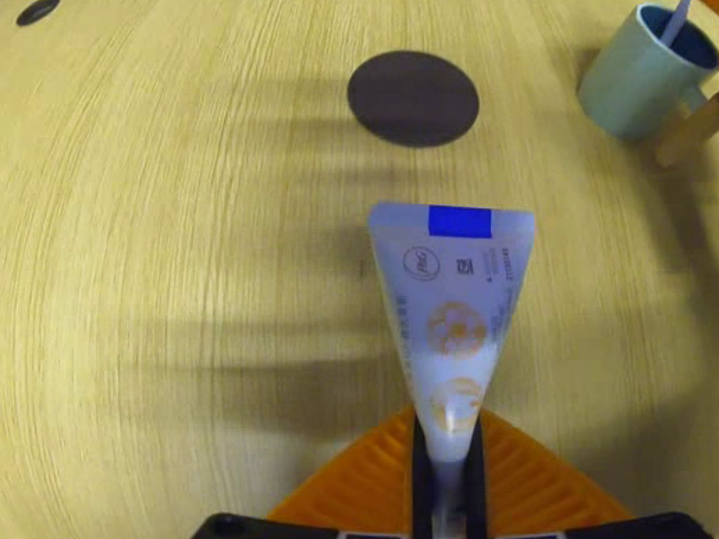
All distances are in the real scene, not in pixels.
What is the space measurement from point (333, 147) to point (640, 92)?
23.2cm

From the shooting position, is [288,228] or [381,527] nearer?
[381,527]

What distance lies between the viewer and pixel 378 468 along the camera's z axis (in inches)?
4.49

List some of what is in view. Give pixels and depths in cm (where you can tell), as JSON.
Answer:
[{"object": "toothpaste", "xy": [451, 313], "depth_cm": 12.2}, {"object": "desktop", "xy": [111, 271], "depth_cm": 25.5}, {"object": "coaster", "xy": [413, 99], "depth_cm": 31.0}, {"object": "toothbrush", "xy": [679, 17]}, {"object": "cup", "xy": [640, 84], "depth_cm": 24.8}]

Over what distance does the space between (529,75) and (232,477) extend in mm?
404

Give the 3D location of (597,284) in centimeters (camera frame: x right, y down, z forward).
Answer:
(15.7, 1.4, 26.8)

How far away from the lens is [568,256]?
0.274 m

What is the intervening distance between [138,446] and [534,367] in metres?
0.244

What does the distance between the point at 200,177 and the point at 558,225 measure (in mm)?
246

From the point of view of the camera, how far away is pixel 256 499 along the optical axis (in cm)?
21.7

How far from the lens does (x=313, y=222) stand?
274mm

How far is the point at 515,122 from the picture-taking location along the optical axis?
31.0 cm

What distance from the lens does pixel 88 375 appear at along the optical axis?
232 millimetres

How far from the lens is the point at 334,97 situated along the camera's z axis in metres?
0.308

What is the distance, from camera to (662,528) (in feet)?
0.200

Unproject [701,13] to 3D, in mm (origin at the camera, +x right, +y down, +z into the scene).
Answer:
(486, -427, 403)

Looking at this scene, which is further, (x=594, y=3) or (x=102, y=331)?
(x=594, y=3)

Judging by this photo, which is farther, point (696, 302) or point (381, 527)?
point (696, 302)
